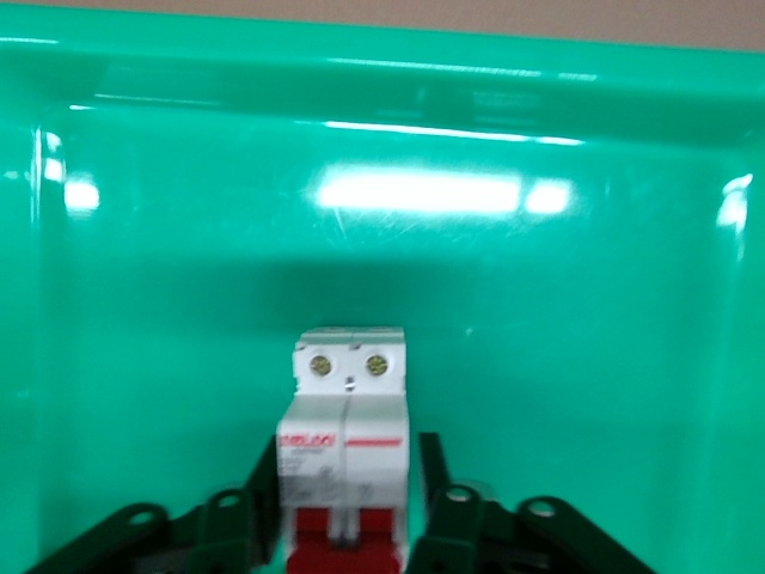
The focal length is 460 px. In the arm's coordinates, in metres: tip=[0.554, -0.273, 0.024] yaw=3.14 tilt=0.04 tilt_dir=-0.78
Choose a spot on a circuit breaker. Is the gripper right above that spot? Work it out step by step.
Circuit breaker: pixel (347, 441)
Going straight down, the gripper lands at: (354, 457)
Error right in the picture ≈ 0.001 m
Error up in the picture ≈ 0.022 m
Picture right, in the arm's axes = (cos(yaw), sin(yaw)) = (cos(3.14), sin(3.14)) = (-1.000, 0.002)
Picture up, in the arm's axes = (-sin(yaw), cos(yaw)) = (-0.002, -1.000)
Move = error right × picture right + error up × picture up = 0.001 × (-1.000, 0.002) + 0.022 × (-0.002, -1.000) = (-0.001, -0.022) m
Goal = tip + move = (0.554, -0.273) + (-0.001, -0.022) = (0.553, -0.295) m
Distance to move = √((-0.001)² + (-0.022)²) = 0.022 m
Lined up (within 0.02 m)? 0.022 ≥ 0.02, so no
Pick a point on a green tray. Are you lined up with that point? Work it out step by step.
Green tray: pixel (144, 299)
Going straight down, the gripper lands at: (354, 457)
Error right in the picture ≈ -0.089 m
Error up in the picture ≈ 0.054 m
Picture right, in the arm's axes = (cos(yaw), sin(yaw)) = (cos(3.14), sin(3.14)) = (-1.000, 0.002)
Picture up, in the arm's axes = (-sin(yaw), cos(yaw)) = (-0.002, -1.000)
Move = error right × picture right + error up × picture up = -0.089 × (-1.000, 0.002) + 0.054 × (-0.002, -1.000) = (0.089, -0.054) m
Goal = tip + move = (0.554, -0.273) + (0.089, -0.054) = (0.643, -0.327) m
Distance to move = √(0.089² + (-0.054)²) = 0.104 m
Lined up (within 0.02 m)? 0.104 ≥ 0.02, so no
